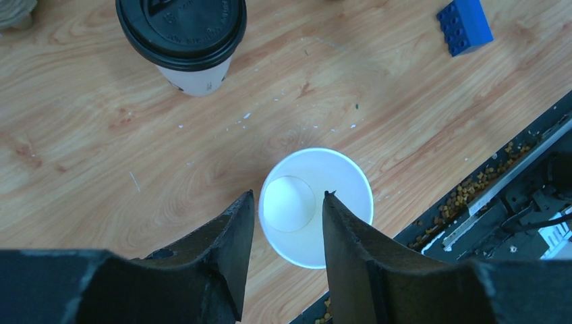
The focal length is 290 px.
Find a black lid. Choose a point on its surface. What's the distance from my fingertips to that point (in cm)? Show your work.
Where the fingertips would meet: at (288, 199), depth: about 14.9 cm
Black lid: at (185, 33), depth: about 20.1 cm
Forward = object depth - fingertip depth = 20.1 - 14.9 = 5.2 cm
Right of the fingertips: about -7.2 cm
Down from the fingertips: about -10.8 cm
Total distance = sqrt(forward^2 + right^2 + down^2) = sqrt(5.2^2 + (-7.2)^2 + (-10.8)^2) = 14.0 cm
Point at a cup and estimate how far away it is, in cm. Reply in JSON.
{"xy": [316, 171], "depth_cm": 27.5}
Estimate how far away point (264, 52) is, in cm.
33.3
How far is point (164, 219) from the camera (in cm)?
29.1
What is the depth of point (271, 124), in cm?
32.6
